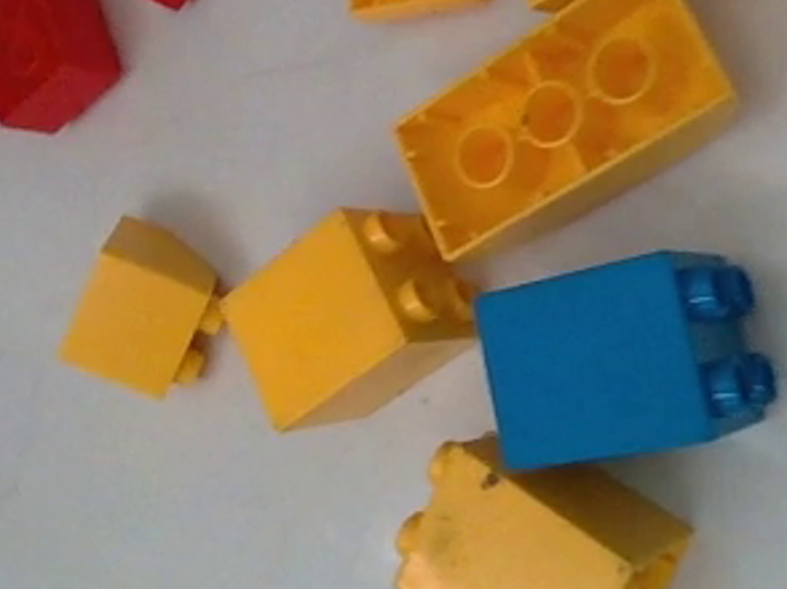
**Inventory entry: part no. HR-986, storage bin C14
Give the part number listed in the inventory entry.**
HR-986

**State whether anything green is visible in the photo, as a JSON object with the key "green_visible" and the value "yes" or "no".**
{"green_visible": "no"}

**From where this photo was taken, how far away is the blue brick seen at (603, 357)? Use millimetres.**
The depth is 178 mm.

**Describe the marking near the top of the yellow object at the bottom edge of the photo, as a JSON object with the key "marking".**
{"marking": "small dark spot"}

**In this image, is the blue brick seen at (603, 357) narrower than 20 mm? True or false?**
false

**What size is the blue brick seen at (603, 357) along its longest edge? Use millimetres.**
Estimated 47 mm.

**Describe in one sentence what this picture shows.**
Several yellow toy building bricks, a blue one and part of a red one lie scattered on a pale, whitish-grey surface.

